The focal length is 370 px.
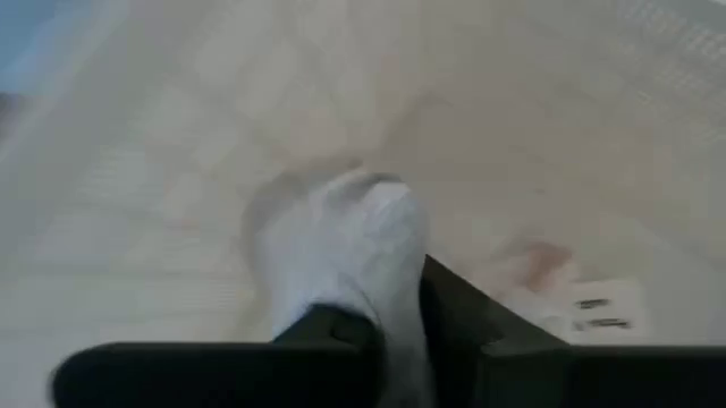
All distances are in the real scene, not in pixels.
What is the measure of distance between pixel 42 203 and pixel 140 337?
0.09 m

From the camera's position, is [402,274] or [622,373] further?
[402,274]

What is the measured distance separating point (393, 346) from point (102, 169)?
0.10m

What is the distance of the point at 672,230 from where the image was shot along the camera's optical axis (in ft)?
0.80

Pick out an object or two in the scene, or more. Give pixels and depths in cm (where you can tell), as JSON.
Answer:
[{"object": "white garment", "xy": [353, 255], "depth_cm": 9.0}, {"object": "cloth", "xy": [380, 306]}]

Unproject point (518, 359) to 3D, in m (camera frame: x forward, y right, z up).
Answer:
(0.048, 0.020, -0.020)

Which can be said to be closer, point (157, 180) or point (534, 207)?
point (157, 180)

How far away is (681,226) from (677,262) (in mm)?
25

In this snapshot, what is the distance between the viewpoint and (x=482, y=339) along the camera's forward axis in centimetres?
6.0

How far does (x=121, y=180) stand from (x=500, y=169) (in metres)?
0.23

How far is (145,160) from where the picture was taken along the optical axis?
12.5 centimetres

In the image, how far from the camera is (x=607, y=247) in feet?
0.81

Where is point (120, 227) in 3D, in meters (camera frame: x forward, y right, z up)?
(0.132, -0.088, -0.007)

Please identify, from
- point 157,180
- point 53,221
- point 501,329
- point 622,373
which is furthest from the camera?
point 157,180

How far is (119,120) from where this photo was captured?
110 mm

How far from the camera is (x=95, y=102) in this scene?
102 mm

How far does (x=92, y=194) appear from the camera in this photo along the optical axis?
11.6 centimetres

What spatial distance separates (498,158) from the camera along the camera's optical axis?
0.871 ft
